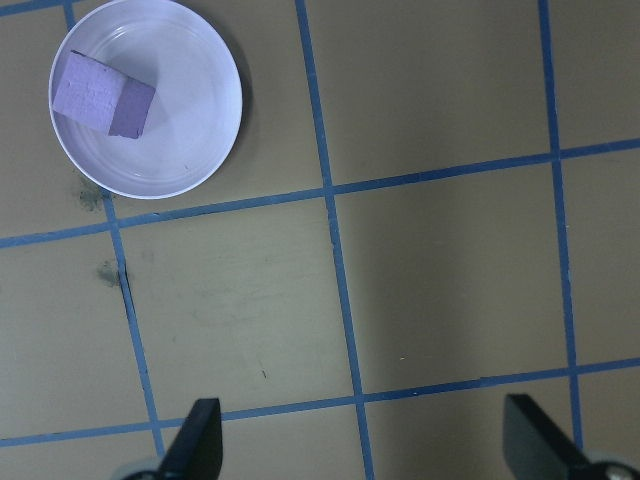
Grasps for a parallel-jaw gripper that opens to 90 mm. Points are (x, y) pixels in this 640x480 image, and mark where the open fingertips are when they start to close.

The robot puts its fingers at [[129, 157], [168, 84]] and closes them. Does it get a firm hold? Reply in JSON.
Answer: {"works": false, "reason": "slips"}

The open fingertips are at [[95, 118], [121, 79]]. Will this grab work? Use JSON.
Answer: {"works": false, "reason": "too_narrow"}

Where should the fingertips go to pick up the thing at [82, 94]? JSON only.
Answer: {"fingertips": [[85, 137], [131, 60]]}

